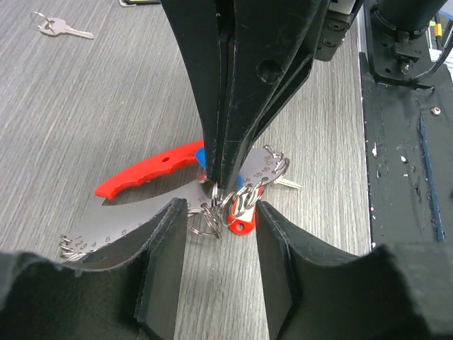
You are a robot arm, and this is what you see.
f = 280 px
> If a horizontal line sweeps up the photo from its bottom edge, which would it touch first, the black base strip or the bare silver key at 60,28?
the black base strip
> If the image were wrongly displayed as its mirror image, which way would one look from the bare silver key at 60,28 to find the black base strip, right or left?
left
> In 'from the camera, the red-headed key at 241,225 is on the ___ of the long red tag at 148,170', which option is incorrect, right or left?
left
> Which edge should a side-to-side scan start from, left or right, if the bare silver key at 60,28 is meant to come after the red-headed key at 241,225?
right
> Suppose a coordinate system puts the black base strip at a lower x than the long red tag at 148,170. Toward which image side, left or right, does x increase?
left
